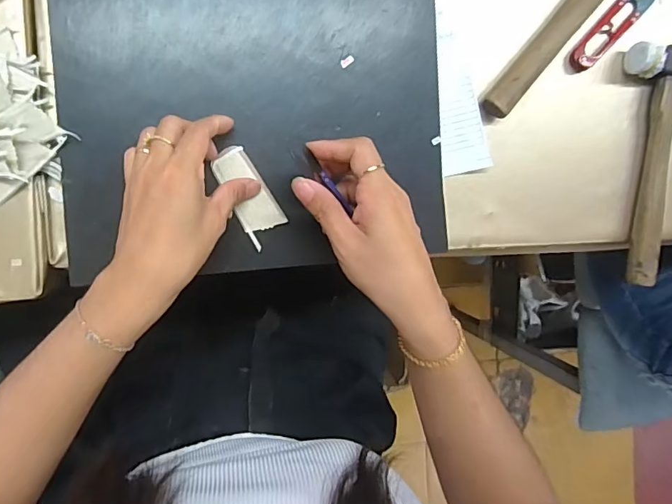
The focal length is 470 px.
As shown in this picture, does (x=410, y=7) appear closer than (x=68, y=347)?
No

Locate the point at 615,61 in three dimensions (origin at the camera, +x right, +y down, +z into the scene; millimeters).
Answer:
(257, -178, 445)

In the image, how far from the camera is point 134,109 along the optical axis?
341 millimetres

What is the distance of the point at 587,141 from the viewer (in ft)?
1.486

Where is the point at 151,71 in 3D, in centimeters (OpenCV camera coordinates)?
(-14.2, -13.9, 33.9)

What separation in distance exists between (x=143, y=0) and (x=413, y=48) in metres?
0.216

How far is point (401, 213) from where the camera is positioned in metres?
0.312

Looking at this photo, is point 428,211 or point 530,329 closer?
point 428,211

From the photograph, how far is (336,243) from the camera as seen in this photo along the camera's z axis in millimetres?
314

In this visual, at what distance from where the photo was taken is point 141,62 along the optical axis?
337 mm

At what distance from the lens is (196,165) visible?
296 mm

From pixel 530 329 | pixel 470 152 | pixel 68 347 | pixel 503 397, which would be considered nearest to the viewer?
pixel 68 347

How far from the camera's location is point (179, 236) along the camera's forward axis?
0.294m

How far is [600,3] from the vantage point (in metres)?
0.422

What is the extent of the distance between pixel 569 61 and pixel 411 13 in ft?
0.530

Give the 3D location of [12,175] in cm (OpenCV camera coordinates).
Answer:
(-24.0, -5.6, 32.5)

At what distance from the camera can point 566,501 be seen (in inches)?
51.34

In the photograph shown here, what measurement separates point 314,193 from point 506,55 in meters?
0.235

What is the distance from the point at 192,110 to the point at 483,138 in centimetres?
25.0

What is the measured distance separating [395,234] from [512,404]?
1.165 m

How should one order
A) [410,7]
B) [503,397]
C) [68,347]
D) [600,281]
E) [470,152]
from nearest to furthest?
[68,347]
[410,7]
[470,152]
[600,281]
[503,397]

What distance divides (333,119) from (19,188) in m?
0.252
